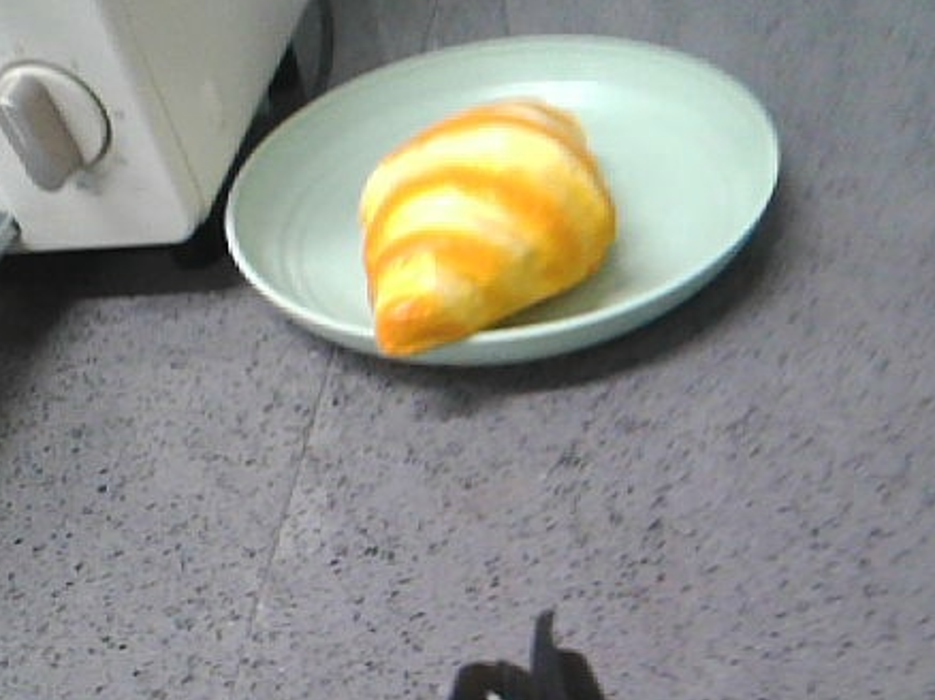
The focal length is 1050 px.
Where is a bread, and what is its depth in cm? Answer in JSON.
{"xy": [485, 212], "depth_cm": 30.7}
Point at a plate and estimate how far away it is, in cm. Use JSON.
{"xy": [679, 137], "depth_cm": 40.3}
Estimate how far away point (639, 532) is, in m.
0.288
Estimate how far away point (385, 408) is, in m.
0.337
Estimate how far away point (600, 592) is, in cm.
27.6
